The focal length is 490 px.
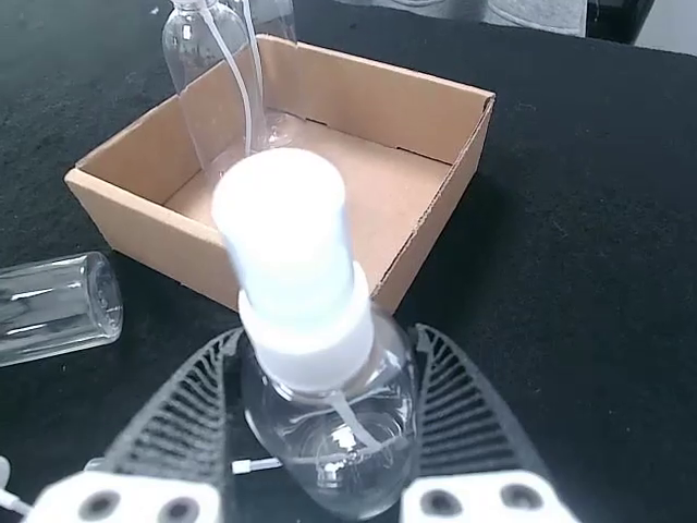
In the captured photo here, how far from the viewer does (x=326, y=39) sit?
401mm

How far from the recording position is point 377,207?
0.28 metres

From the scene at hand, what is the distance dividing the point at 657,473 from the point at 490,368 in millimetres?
69

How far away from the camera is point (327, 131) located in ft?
1.05

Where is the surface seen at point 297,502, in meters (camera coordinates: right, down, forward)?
(-0.017, 0.092, 0.185)

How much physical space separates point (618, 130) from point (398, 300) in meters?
0.19

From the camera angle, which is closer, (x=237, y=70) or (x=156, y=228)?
(x=156, y=228)

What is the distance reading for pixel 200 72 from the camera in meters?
0.24

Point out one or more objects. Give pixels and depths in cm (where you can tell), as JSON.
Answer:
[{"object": "cardboard box", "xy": [143, 223], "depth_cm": 21.6}, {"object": "clear bottle", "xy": [328, 426]}, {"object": "uncapped bottle", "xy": [54, 306], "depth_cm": 20.7}]

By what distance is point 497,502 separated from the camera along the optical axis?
7.4cm

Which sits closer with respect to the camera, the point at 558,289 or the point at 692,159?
the point at 558,289

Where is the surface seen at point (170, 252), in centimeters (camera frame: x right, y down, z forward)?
(-7.8, -0.2, 22.5)

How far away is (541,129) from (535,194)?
0.195 feet

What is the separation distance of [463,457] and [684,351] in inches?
7.11

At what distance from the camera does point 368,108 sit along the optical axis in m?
0.30

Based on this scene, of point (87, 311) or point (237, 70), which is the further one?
point (237, 70)

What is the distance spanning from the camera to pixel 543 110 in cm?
31.8

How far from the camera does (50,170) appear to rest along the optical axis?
319mm
